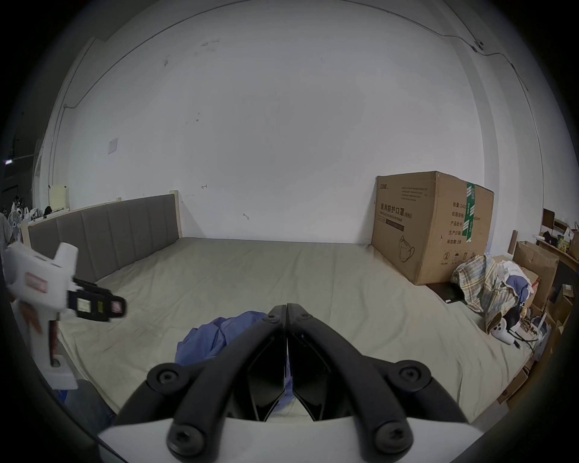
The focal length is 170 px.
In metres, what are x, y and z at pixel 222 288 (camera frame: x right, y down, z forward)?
(-0.256, 0.215, 0.596)

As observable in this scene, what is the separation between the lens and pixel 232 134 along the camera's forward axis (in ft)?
3.459

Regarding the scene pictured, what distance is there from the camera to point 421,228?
0.605m

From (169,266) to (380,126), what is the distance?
158.9 cm

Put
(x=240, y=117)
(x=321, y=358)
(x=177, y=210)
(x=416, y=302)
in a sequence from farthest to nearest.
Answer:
(x=177, y=210) > (x=240, y=117) > (x=416, y=302) > (x=321, y=358)

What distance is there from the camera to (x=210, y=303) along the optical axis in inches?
19.78

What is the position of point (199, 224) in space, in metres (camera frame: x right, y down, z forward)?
(-0.712, -0.057, 1.235)

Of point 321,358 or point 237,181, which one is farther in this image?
point 237,181

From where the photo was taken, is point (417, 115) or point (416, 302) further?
point (417, 115)

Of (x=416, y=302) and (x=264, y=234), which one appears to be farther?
(x=264, y=234)

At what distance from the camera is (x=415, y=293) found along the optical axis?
0.542m

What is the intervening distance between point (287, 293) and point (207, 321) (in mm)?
292

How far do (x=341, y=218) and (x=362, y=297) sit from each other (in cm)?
70.0

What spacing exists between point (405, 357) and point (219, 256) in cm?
93.0

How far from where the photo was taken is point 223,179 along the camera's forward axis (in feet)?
3.741

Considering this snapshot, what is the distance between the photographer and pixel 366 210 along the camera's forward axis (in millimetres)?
1143

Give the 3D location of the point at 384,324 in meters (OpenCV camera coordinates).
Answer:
(0.282, 0.276, 0.411)

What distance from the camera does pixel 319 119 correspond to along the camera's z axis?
996 millimetres

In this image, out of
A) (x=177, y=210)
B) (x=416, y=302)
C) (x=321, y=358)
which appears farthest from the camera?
(x=177, y=210)

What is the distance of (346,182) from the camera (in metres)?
1.103

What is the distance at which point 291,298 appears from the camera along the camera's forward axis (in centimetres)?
56.1

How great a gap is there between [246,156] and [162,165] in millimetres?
771

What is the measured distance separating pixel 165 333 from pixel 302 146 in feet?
3.930
